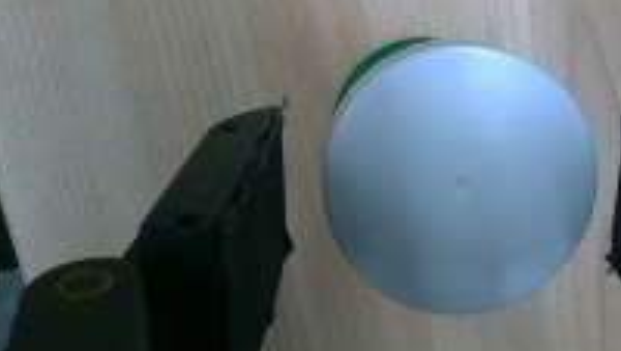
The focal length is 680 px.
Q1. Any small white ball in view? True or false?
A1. false

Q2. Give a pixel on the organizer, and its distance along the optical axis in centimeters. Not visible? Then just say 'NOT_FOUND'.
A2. NOT_FOUND

